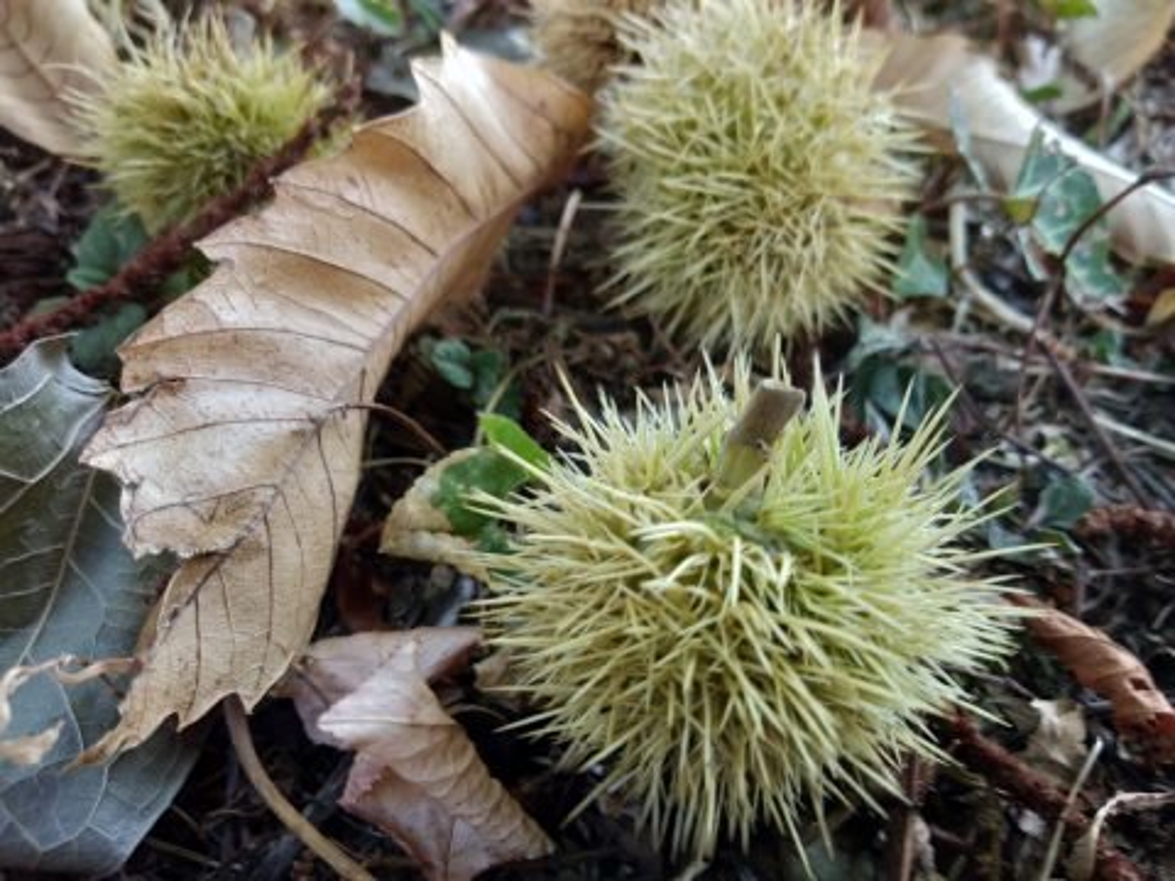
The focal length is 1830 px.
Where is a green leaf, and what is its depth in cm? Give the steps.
Location: (1066, 219)
Opposite edges: (1029, 145), (1107, 297)
Apparent size = √((1107 − 1029)² + (297 − 145)²) = 171 px
Real size ≈ 3.1 cm
Distance from the camera = focal length × real size ÷ apparent size = 1830 × 3.1 ÷ 171 = 33.2 cm
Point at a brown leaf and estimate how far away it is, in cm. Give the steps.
Location: (302, 365)
Opposite edges: (91, 757), (483, 62)
Apparent size = √((483 − 91)² + (757 − 62)²) = 798 px
Real size ≈ 12.4 cm
Distance from the camera = focal length × real size ÷ apparent size = 1830 × 12.4 ÷ 798 = 28.4 cm
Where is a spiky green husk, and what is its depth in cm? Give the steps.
Location: (738, 610)
Opposite edges: (493, 595), (1007, 635)
Apparent size = √((1007 − 493)² + (635 − 595)²) = 516 px
Real size ≈ 6.9 cm
Distance from the camera = focal length × real size ÷ apparent size = 1830 × 6.9 ÷ 516 = 24.5 cm
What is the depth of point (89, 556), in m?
0.281
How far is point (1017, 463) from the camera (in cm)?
32.5
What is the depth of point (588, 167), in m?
0.354
